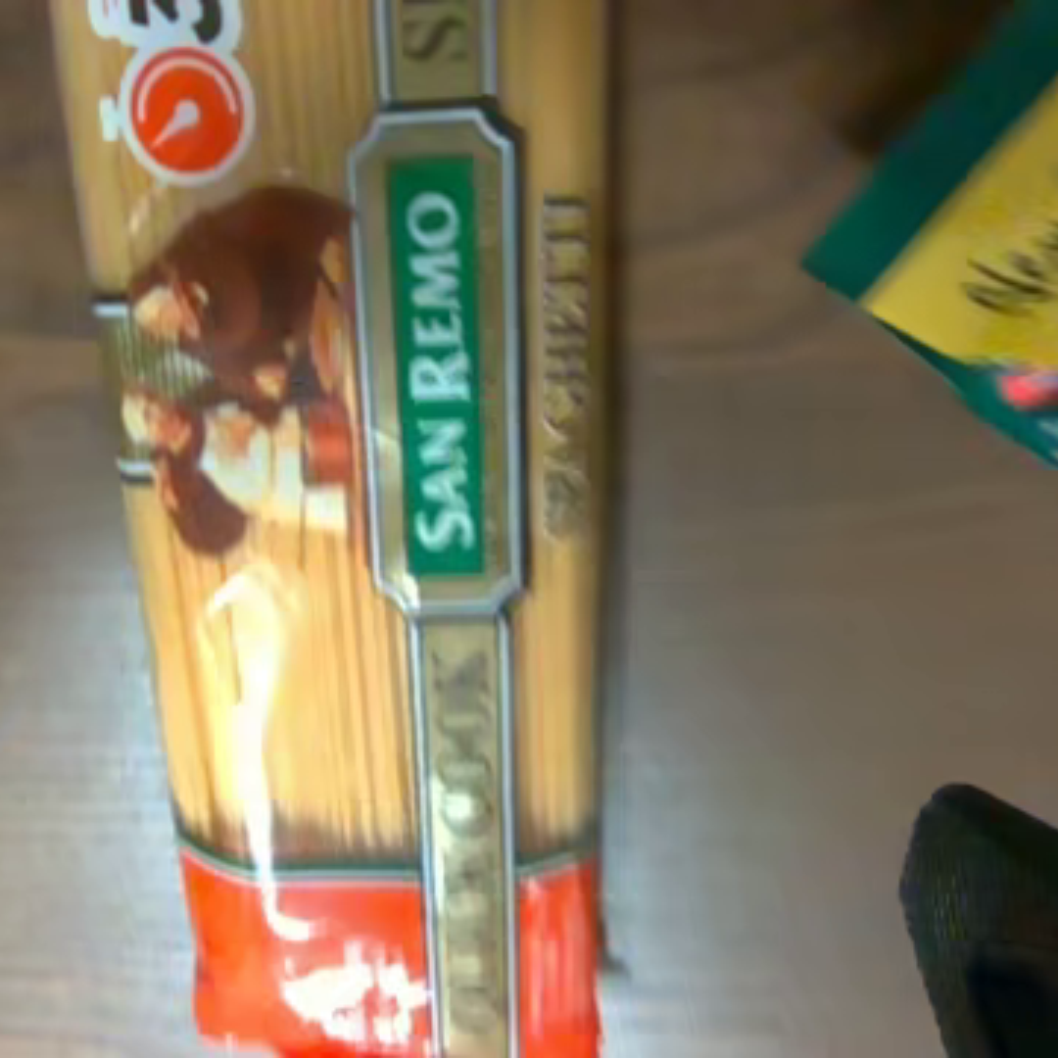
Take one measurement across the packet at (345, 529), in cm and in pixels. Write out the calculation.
True size ≈ 8.2 cm
Edges: (130, 529), (601, 529)
Size in the image = 601 − 130 = 471 px
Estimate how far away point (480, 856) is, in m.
0.174
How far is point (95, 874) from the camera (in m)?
0.233
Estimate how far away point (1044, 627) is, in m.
0.172
